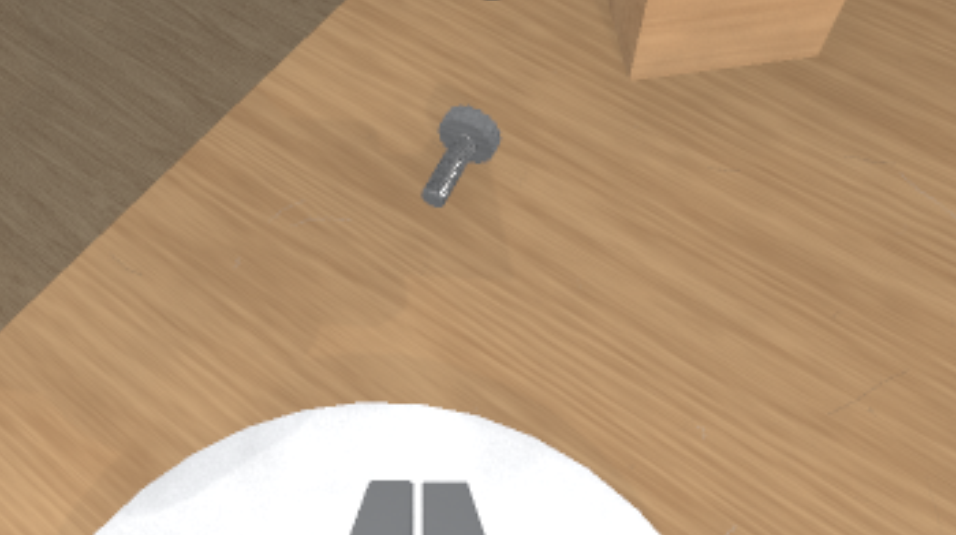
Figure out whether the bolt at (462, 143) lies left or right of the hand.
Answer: right
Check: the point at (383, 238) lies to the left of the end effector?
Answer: yes
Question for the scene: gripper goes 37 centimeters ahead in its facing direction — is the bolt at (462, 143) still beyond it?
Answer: no
